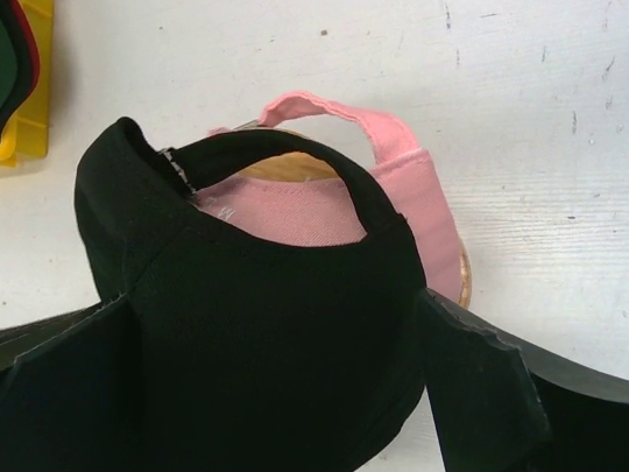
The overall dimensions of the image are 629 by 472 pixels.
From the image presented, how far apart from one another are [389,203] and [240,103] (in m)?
0.342

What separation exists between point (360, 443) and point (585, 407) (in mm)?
108

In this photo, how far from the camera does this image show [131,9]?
1.787 feet

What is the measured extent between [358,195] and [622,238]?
0.838ft

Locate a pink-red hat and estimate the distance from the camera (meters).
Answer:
(409, 191), 0.174 meters

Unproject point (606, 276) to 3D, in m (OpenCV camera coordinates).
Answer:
(0.205, 0.029, 0.322)

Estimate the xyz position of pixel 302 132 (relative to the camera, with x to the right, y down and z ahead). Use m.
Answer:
(-0.012, -0.097, 0.432)

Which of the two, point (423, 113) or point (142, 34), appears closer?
point (423, 113)

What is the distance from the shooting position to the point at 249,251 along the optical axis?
139mm

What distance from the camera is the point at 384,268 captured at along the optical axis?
15.2cm

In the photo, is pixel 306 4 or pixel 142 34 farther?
pixel 142 34

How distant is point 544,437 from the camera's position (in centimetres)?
7.2

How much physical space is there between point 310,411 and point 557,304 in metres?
0.258

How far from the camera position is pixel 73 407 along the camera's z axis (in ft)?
0.318

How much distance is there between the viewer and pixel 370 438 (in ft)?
0.523

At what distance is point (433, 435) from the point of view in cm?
35.7

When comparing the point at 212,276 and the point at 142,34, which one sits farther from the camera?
the point at 142,34

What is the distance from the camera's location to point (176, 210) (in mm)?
138

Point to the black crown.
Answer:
(266,357)

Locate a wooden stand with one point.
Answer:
(464, 279)
